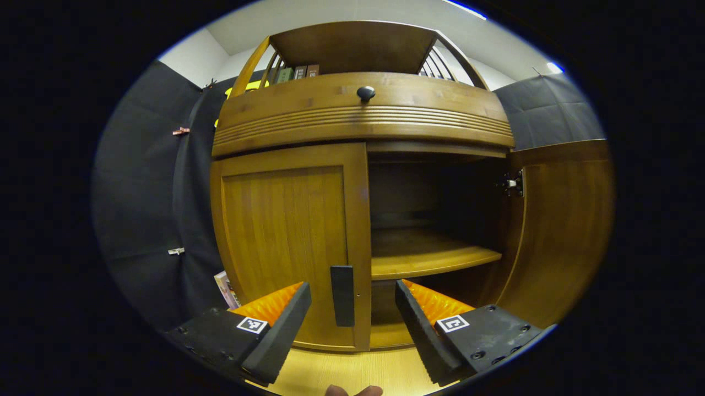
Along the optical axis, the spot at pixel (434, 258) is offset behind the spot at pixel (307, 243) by 4.3 cm.
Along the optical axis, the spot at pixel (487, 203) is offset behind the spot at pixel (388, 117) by 7.9 cm.
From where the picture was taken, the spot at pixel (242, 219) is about 25.4 cm away.
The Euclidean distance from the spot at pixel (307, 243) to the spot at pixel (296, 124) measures 20.7 cm.
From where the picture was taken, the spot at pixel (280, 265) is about 25.9 cm away.
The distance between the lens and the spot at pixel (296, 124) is 23.3 cm.
